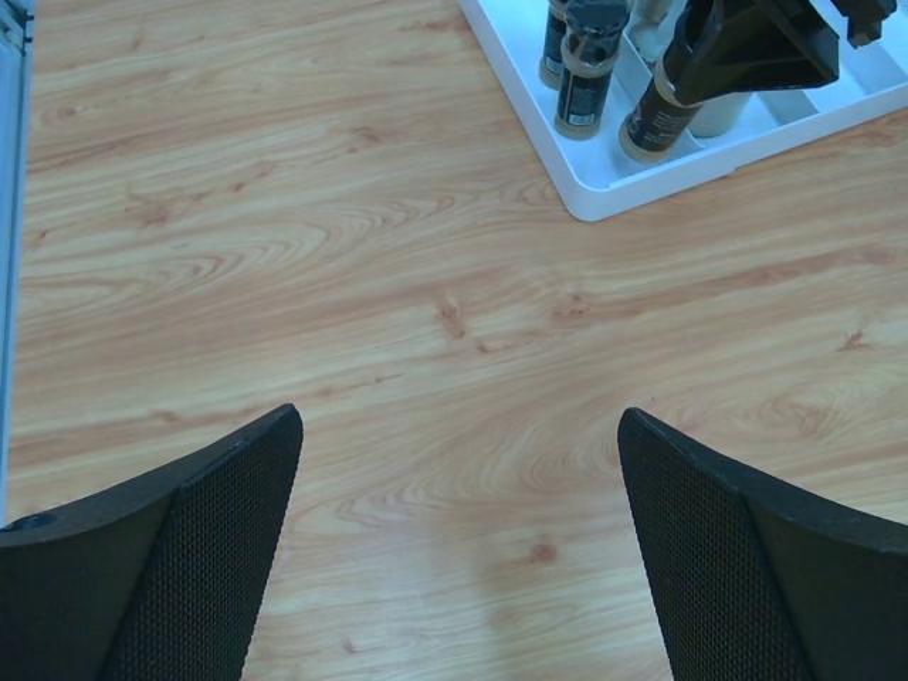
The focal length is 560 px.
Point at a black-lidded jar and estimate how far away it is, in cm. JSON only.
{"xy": [598, 21], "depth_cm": 34.8}
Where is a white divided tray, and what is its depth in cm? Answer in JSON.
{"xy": [632, 183], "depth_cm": 38.6}
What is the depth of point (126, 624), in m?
0.072
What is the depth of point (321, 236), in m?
0.428
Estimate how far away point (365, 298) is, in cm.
41.0
